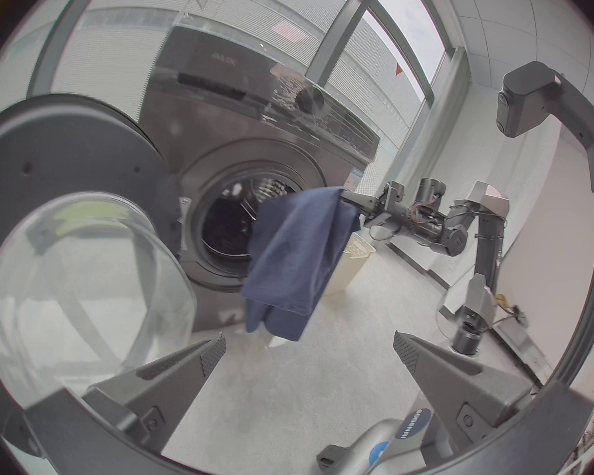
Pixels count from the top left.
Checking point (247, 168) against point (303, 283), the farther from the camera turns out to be point (247, 168).
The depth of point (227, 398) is 42.2 centimeters.
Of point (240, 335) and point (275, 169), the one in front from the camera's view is point (275, 169).
